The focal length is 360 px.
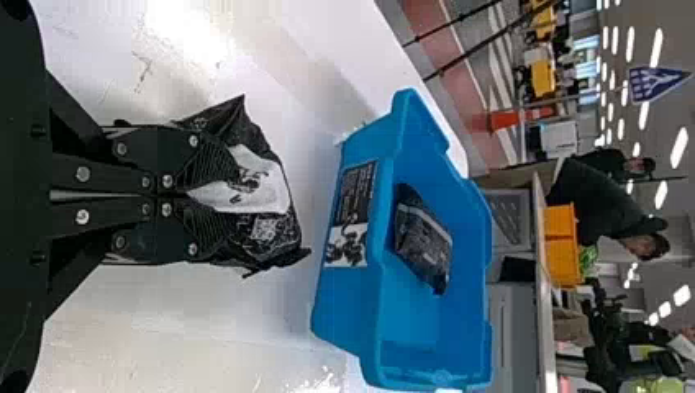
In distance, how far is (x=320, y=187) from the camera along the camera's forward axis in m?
0.31

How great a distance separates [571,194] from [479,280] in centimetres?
223.3

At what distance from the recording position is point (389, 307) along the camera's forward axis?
1.254 ft

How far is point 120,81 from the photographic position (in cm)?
18.2

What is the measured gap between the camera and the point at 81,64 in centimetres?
16.8

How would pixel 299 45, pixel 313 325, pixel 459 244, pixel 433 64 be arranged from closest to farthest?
pixel 313 325
pixel 299 45
pixel 459 244
pixel 433 64

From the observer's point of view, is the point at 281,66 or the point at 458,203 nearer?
the point at 281,66

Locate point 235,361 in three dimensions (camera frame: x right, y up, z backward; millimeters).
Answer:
(-70, -104, -220)

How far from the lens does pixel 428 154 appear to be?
1.272 feet

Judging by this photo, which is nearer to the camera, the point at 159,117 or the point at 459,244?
the point at 159,117

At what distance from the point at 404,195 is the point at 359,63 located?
157mm

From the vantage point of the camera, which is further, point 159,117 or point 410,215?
point 410,215

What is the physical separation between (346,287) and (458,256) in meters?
0.29

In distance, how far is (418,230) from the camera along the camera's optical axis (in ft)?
1.30

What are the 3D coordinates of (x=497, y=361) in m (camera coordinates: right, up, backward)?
(0.703, -0.785, -1.659)

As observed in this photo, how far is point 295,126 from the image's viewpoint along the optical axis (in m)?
0.29

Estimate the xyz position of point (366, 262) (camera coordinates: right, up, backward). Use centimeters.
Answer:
(1.3, -4.9, -25.7)

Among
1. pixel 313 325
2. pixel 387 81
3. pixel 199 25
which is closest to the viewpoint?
pixel 199 25

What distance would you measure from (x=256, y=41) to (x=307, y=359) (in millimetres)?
247

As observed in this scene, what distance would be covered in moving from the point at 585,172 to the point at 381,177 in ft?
8.30

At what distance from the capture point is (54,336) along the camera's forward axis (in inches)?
5.78

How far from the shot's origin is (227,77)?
0.24 metres

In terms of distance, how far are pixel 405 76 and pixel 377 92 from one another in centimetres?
10.4
